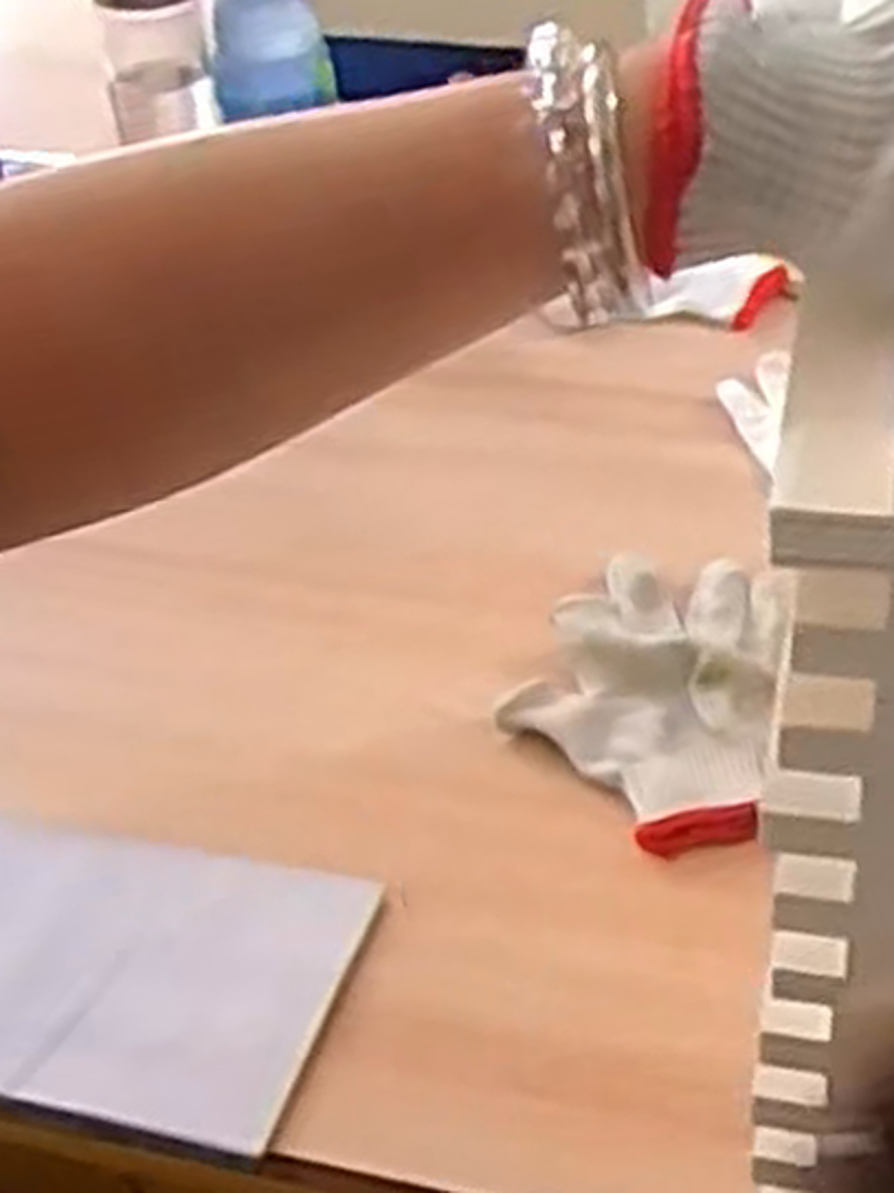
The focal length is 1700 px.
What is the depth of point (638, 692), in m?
0.724
